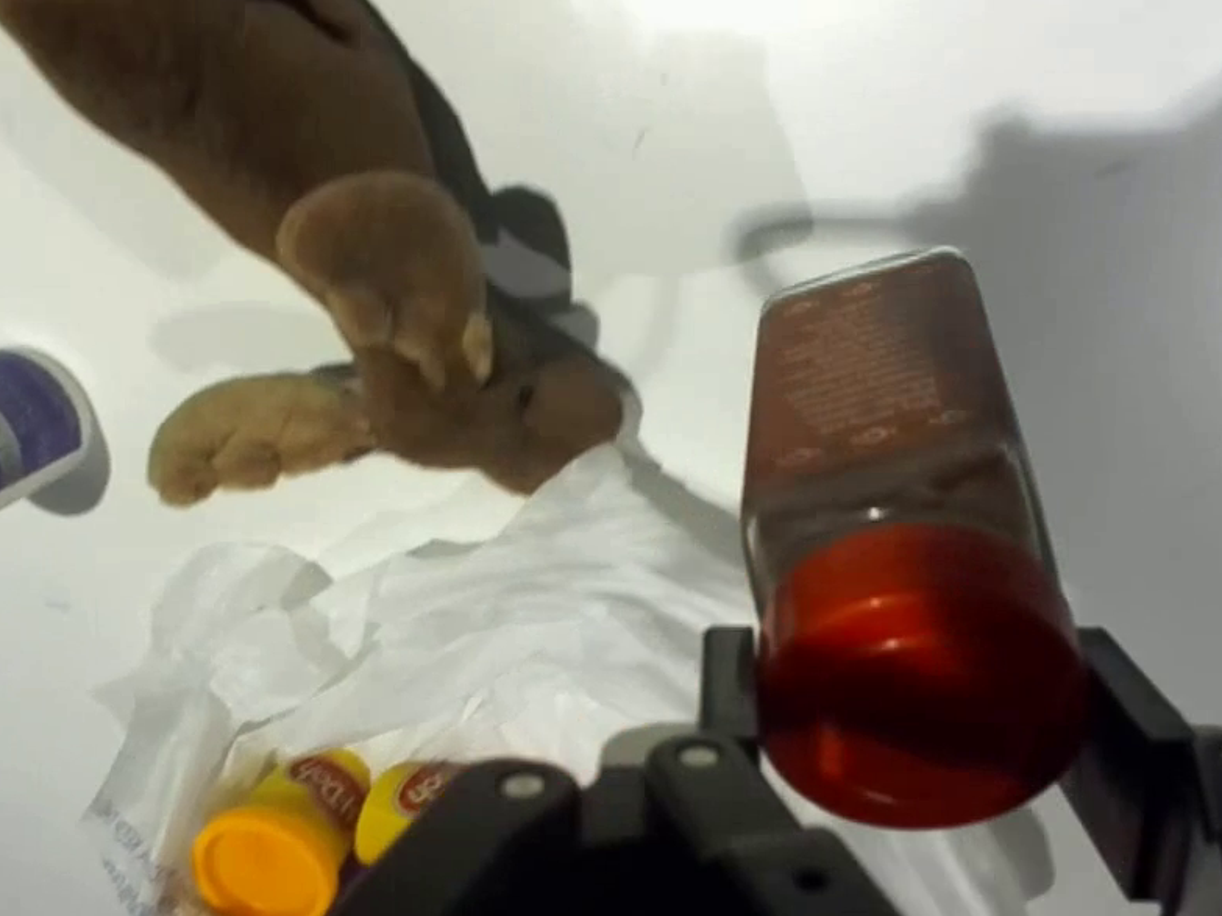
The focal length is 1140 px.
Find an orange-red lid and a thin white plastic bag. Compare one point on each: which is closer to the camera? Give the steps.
Orange-red lid: at (920, 665), depth ≈ 15.2 cm
Thin white plastic bag: at (503, 646), depth ≈ 37.2 cm
Comparison: 15.2 < 37.2
Closer: orange-red lid
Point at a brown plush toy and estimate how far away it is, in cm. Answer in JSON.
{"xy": [233, 69], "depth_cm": 26.6}
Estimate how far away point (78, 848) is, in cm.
49.2
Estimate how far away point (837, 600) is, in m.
0.154
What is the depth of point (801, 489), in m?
0.179
